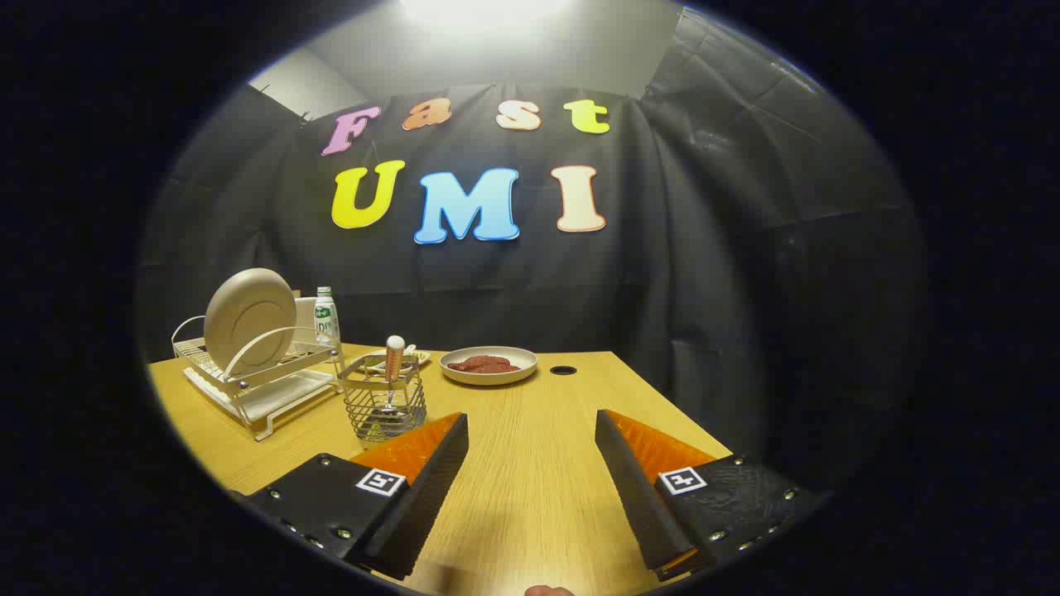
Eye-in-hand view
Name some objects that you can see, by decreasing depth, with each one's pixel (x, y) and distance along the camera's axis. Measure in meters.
- peach letter I: [580, 214]; 0.842 m
- blue letter M: [490, 196]; 0.822 m
- yellow letter U: [344, 213]; 0.765 m
- white shallow bowl: [526, 361]; 0.562 m
- white plastic bottle: [325, 316]; 0.479 m

